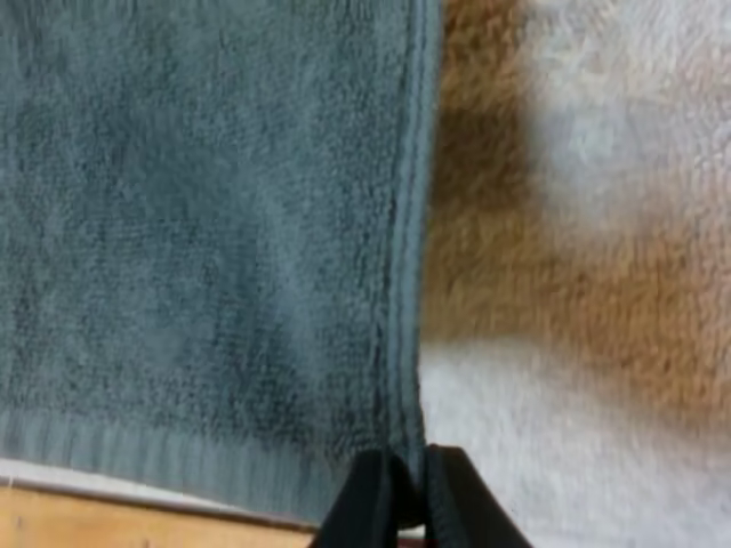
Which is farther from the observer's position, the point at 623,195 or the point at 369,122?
the point at 623,195

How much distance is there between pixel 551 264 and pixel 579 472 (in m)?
0.062

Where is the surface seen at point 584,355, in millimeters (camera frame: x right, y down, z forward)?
(57, 19, 190)

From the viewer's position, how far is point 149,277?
16.7 cm

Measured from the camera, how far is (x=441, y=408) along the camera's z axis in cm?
21.2

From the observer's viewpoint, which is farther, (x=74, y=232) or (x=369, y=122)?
(x=74, y=232)

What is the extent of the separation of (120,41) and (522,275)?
11.7 centimetres

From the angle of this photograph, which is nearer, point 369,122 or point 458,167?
point 369,122

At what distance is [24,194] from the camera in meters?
0.178

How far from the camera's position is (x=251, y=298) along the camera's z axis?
0.153 meters

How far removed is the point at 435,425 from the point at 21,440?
11.4 cm

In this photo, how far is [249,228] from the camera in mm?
155

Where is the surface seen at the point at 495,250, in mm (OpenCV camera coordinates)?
(33, -9, 190)

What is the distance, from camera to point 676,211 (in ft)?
0.556

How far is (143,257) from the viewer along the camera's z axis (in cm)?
16.7

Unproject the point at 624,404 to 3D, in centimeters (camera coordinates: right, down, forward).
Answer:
(6.8, 3.3, 19.0)

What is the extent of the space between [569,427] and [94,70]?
0.156 meters

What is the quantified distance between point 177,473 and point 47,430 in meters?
0.044

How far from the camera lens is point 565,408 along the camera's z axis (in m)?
0.196

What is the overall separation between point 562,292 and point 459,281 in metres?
0.028

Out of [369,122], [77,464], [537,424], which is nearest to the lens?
[369,122]

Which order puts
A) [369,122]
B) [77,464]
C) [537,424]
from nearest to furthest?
[369,122], [77,464], [537,424]

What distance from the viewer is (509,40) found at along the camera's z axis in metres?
0.172
